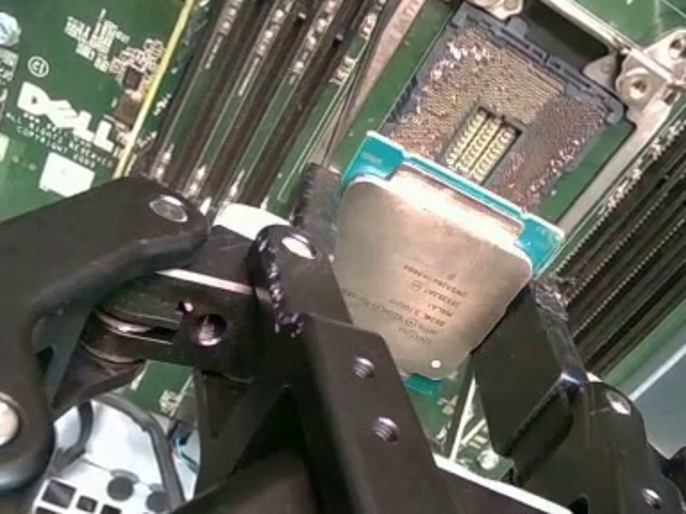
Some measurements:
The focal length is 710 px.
Q: Estimate how far from the lens the cpu @ (435, 268) is. (Unit: inches) Just the number.
A: 5.6
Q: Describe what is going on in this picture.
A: A black gripper is holding a silver-topped processor near an open socket on a green Dell circuit board. Long dark slots run along both sides of the socket.
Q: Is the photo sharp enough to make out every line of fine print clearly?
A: No, the image is somewhat soft and grainy, so the fine print is hard to read.
Q: How far is point (629, 304) from me, looking through this camera? (Unit: inches) Just the number.
A: 8.5
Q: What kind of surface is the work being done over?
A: A green circuit board
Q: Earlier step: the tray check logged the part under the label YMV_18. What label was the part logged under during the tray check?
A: YMV_18
Q: Is point (504, 488) nearer to the camera than point (493, 286), or the other way round?
A: point (504, 488)
